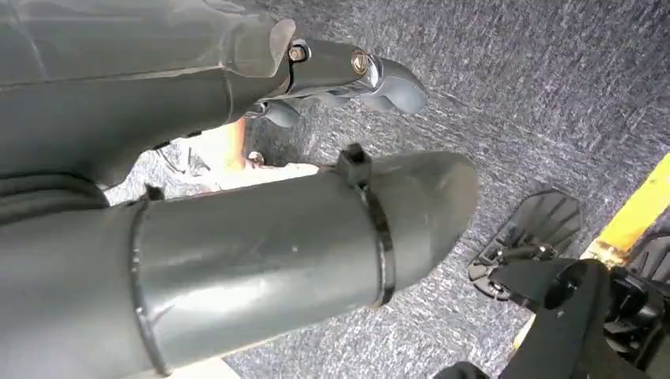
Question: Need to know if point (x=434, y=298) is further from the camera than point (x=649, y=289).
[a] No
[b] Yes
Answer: [b]

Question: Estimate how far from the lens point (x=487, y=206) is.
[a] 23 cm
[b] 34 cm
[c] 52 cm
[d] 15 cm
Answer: [c]

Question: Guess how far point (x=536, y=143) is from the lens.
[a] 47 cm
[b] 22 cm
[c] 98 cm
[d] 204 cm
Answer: [a]

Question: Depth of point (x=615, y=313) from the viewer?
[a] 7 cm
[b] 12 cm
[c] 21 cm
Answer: [c]

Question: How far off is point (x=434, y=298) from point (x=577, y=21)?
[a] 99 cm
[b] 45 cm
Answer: [b]

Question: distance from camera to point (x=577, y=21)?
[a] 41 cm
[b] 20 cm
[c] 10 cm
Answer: [a]

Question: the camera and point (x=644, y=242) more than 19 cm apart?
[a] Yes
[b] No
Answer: [a]

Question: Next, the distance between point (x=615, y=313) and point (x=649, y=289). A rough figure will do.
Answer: 2 cm.

